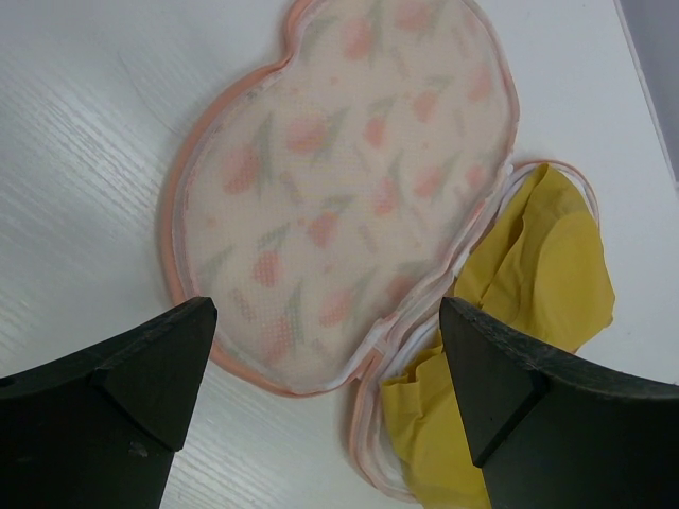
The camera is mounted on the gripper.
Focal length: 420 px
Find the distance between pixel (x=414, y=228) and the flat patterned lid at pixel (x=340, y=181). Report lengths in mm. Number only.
70
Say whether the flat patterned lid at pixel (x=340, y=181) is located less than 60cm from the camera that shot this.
yep
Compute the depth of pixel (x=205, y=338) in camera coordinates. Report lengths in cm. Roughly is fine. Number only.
14
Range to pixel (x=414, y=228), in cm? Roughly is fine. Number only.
30
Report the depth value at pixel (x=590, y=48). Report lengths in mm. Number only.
401
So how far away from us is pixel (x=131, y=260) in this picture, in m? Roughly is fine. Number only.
0.21
